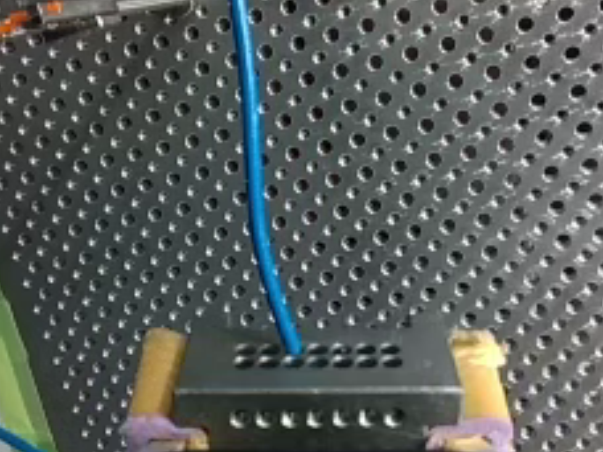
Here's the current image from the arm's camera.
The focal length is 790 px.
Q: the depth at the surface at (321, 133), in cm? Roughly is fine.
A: 46
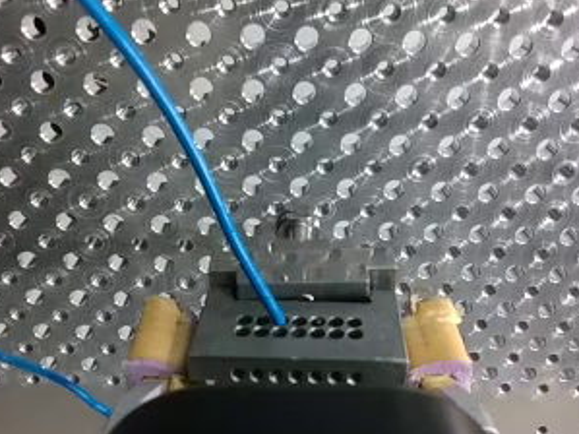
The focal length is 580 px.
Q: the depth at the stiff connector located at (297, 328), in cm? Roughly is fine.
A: 11
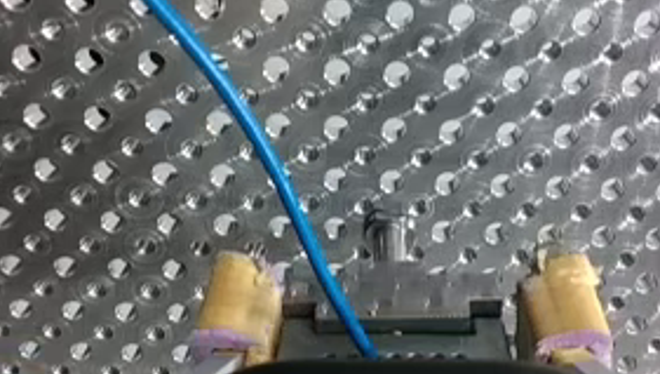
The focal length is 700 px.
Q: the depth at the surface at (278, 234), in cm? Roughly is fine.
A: 26
